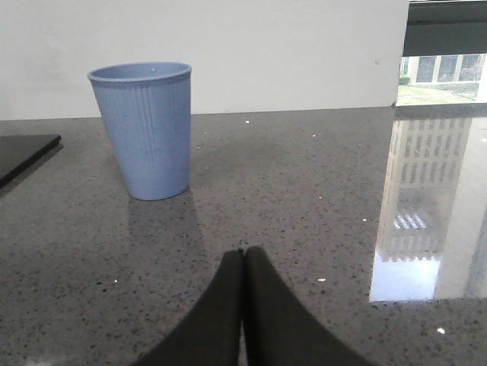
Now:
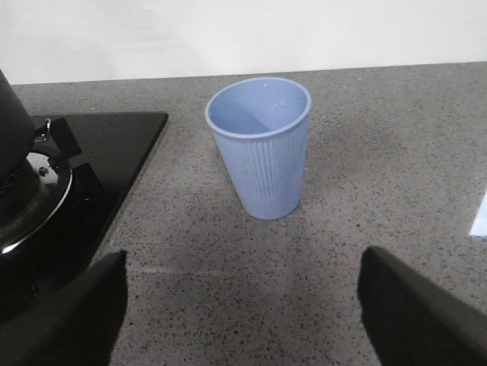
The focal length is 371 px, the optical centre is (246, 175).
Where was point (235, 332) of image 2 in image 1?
[98, 283]
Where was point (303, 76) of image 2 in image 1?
[202, 116]
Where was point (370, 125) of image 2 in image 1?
[259, 141]
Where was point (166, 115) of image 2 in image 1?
[58, 136]
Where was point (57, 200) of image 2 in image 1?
out of view
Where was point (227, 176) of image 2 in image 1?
[115, 175]
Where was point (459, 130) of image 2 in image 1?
[333, 142]
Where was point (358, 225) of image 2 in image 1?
[243, 198]
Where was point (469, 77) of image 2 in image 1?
[340, 115]
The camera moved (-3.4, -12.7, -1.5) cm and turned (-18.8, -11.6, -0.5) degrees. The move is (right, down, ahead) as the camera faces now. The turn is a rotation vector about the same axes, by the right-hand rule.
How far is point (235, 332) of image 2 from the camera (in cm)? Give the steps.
In image 1: (98, 283)
Lens distortion: small
Corrected for the turn = (98, 283) rotated by (18.8, 11.6, 0.5) degrees = (184, 155)
Disparity in y = 155 - 332 = -177 px
Pixels from centre = 155 - 175 = -20 px
Depth = (focal length * move down - pixels from centre * move ahead) / disparity = (371 * (-12.7) - (-20) * (-1.5)) / (-177) = (-4711.7 - 30) / (-177) = -4741.7 / (-177) = 26.8 cm
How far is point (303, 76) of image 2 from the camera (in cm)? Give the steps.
In image 1: (202, 116)
Lens distortion: small
Corrected for the turn = (202, 116) rotated by (18.8, 11.6, 0.5) degrees = (279, -21)
Disparity in y = -21 - 76 = -97 px
Pixels from centre = -21 - 175 = -196 px
Depth = (focal length * move down - pixels from centre * move ahead) / disparity = (371 * (-12.7) - (-196) * (-1.5)) / (-97) = (-4711.7 - 294) / (-97) = -5005.7 / (-97) = 51.6 cm
